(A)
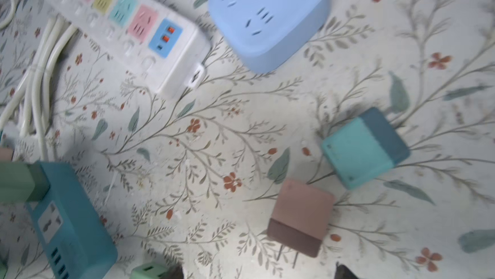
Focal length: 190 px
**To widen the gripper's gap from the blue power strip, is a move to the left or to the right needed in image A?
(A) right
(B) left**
(A) right

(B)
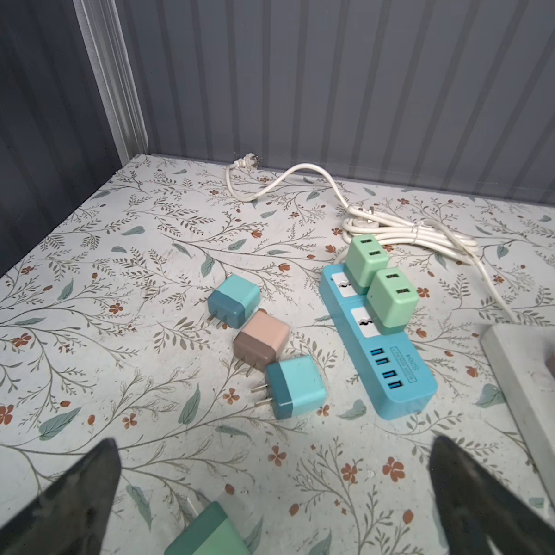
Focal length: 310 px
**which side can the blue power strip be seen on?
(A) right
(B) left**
(A) right

